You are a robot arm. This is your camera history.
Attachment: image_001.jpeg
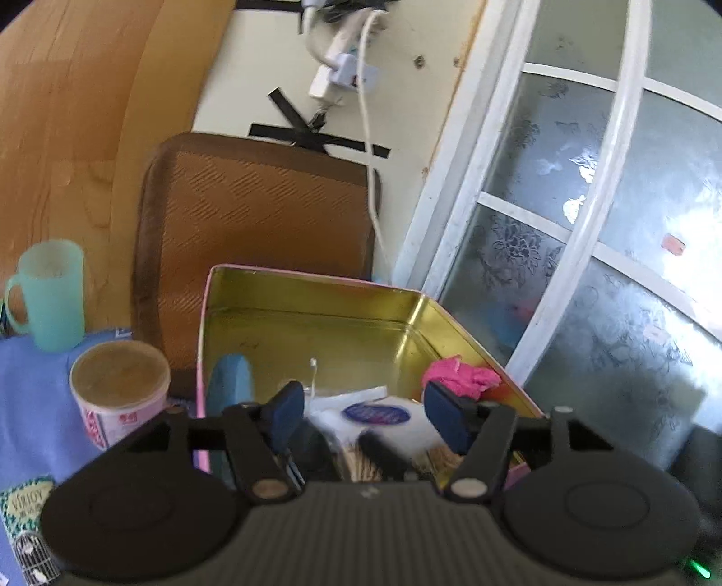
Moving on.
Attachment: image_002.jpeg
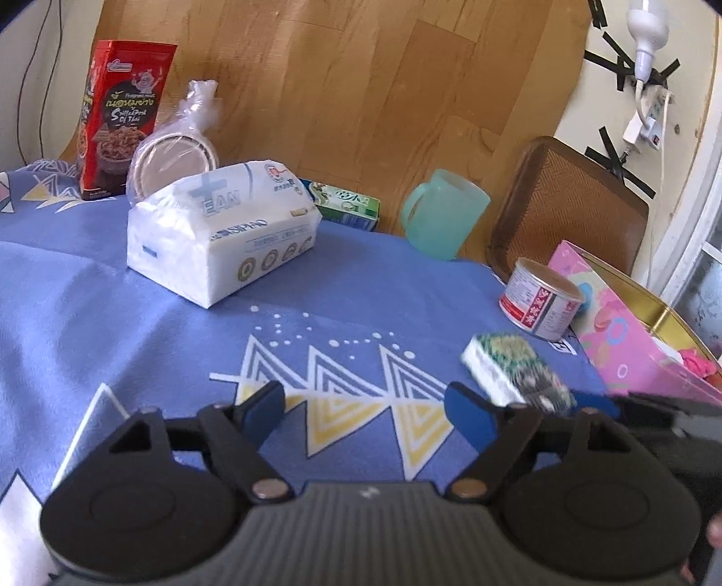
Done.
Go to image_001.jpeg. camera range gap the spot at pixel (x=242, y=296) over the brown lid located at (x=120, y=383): 20 cm
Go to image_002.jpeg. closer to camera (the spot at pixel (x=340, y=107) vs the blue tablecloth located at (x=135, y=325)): the blue tablecloth located at (x=135, y=325)
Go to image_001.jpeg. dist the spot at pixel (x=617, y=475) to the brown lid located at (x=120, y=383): 28 cm
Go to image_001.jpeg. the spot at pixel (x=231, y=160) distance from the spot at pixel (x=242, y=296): 17 cm
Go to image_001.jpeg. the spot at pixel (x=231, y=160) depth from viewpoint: 35 cm
